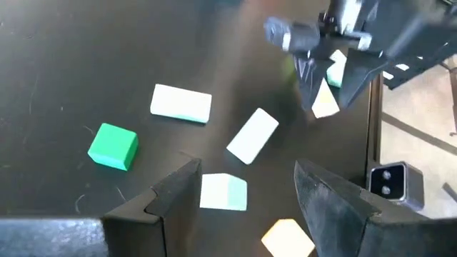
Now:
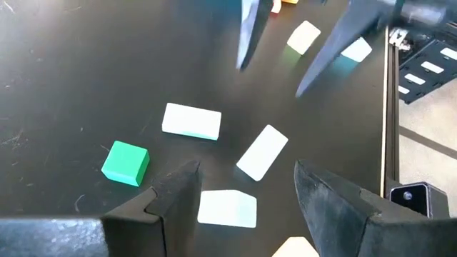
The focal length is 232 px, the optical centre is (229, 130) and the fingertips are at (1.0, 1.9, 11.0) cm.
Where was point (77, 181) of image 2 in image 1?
[61, 165]
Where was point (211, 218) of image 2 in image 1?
[202, 201]
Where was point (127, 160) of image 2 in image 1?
[115, 144]
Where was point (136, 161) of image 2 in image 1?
[124, 145]
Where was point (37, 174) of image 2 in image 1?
[18, 157]
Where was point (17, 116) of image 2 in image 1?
out of view
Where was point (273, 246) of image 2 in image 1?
[262, 228]
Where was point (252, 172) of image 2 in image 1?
[242, 155]
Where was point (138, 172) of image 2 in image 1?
[126, 156]
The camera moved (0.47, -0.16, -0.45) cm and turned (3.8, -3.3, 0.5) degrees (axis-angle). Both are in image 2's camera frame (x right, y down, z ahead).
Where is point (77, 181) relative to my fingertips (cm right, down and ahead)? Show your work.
In image 1: (61, 165)
Lens distortion: small
Corrected for the turn = (61, 165) rotated by (-3.8, 3.3, -0.5) degrees = (79, 181)
Parallax in x = 79 − 77 = 2 px, too small to triangulate
Depth by eye ≈ 21.3 cm
Right of the camera ≈ -14.2 cm
Down from the camera ≈ 4.7 cm
From the fingertips = (right, down, depth) − fingertips = (-14.2, 4.7, 21.3) − (1.0, 1.9, 11.0) = (-15.2, 2.8, 10.3) cm
Would closing now pinch that exact spot? no
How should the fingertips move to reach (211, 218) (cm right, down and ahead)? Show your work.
In image 1: (202, 201)
Lens distortion: small
Corrected for the turn = (202, 201) rotated by (-3.8, 3.3, -0.5) degrees = (216, 218)
Parallax in x = 216 − 211 = 5 px, too small to triangulate
Depth by eye ≈ 22.0 cm
Right of the camera = (x − centre x) × depth / focal length = (211 − 229) × 22.0 / 232 = -1.7 cm
Down from the camera = (y − centre y) × depth / focal length = (218 − 130) × 22.0 / 232 = 8.3 cm
From the fingertips = (right, down, depth) − fingertips = (-1.7, 8.3, 22.0) − (1.0, 1.9, 11.0) = (-2.7, 6.4, 11.0) cm
Would closing now pinch that exact spot? no
